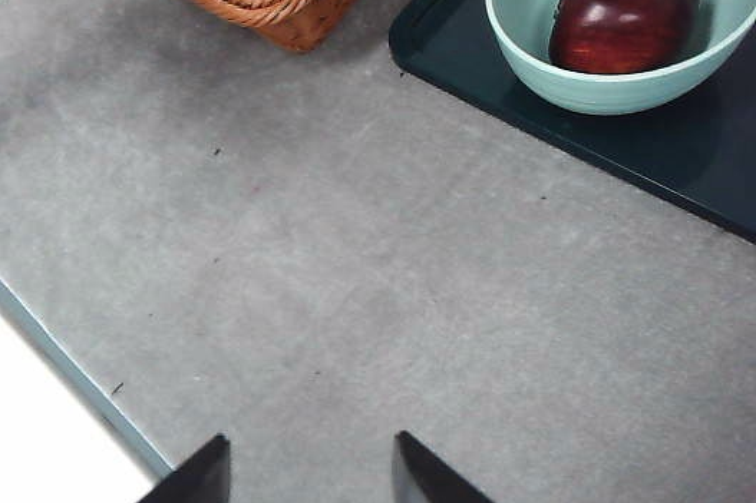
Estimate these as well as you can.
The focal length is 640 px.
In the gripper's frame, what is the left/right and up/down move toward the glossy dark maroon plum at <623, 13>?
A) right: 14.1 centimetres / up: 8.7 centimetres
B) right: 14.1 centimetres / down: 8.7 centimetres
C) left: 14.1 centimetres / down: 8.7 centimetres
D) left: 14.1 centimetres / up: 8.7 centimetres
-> A
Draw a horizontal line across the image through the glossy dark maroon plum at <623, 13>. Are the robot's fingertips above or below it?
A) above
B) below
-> B
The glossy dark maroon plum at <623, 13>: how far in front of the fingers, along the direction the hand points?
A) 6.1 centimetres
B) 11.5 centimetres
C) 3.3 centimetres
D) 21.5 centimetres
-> D
